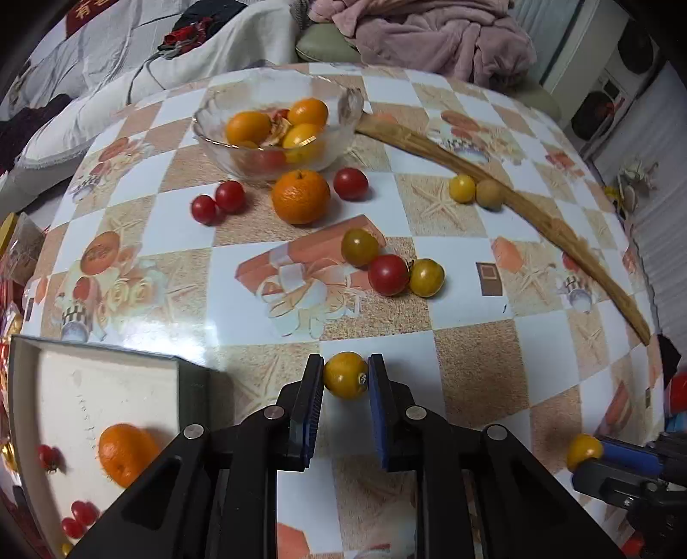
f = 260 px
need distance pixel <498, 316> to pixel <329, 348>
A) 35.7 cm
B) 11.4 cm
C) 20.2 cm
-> B
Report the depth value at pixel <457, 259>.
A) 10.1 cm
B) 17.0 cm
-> B
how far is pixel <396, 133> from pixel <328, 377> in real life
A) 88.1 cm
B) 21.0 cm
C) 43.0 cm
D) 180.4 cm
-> B
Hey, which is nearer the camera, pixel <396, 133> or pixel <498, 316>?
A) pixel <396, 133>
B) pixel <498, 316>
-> B
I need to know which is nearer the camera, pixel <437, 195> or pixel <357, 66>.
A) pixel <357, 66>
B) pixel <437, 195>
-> B
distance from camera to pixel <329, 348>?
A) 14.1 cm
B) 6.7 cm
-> A
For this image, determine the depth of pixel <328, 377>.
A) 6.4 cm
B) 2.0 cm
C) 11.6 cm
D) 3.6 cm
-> C
